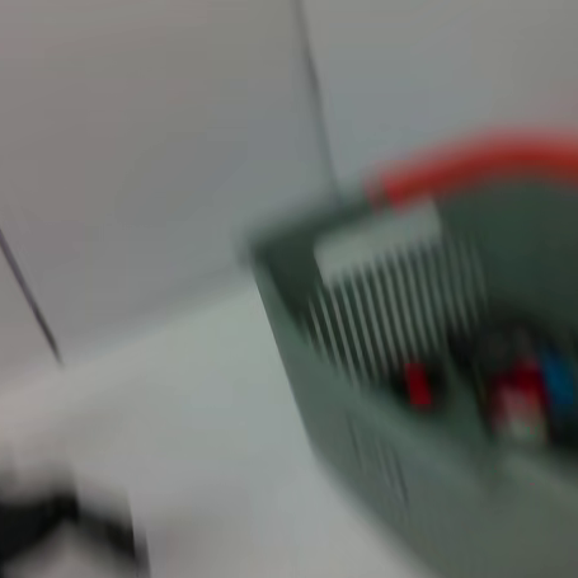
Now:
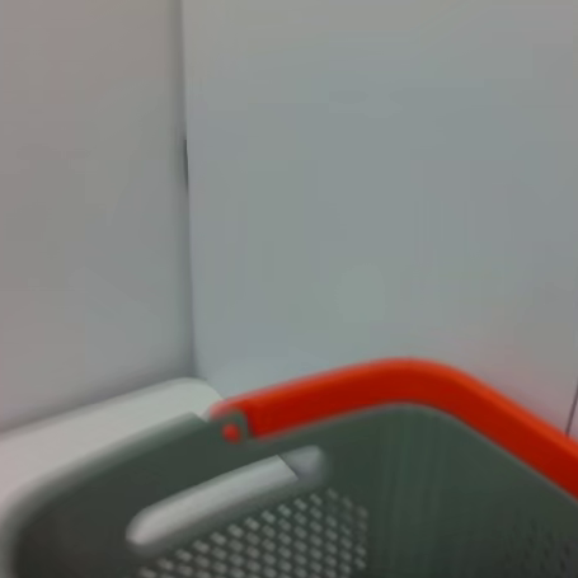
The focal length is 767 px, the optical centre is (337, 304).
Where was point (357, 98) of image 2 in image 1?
out of view
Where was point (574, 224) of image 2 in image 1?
out of view
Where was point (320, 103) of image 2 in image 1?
out of view
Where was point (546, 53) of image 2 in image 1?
out of view
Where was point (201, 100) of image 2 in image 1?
out of view
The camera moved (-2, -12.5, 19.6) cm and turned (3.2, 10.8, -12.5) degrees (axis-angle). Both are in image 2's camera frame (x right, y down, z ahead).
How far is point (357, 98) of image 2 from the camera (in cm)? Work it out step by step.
Same point in image 1: out of view, so can't triangulate
Depth ≈ 45.6 cm
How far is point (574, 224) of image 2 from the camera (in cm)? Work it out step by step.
Same point in image 1: out of view, so can't triangulate
Depth ≈ 35.8 cm
